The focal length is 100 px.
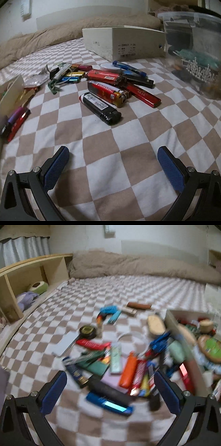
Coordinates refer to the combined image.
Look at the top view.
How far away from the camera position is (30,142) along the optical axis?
0.118 m

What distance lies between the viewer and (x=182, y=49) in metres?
0.210

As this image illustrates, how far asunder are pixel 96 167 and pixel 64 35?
1031mm

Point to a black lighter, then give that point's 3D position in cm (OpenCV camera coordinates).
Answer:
(100, 108), at (-1.4, -0.2, 14.9)

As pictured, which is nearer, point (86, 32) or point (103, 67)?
point (103, 67)

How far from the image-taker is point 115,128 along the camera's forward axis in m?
0.133

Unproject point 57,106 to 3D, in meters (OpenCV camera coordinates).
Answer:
(-0.097, -0.009, 0.175)

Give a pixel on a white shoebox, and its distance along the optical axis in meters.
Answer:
(123, 42), 0.268 meters

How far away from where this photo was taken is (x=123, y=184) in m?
0.080

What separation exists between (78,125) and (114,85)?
94 mm

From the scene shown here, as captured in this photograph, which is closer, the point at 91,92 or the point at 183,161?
the point at 183,161

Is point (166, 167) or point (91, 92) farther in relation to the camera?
point (91, 92)

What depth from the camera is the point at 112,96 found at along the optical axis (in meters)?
0.163

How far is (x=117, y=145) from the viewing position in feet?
0.372

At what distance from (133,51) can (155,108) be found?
24.5 cm

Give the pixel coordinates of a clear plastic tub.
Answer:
(203, 56)

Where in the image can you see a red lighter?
(107,93)

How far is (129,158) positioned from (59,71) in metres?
0.269

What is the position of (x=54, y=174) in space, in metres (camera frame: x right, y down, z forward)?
(-0.049, 0.054, 0.069)

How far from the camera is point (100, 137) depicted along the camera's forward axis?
0.124 meters

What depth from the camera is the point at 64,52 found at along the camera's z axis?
47.0 cm
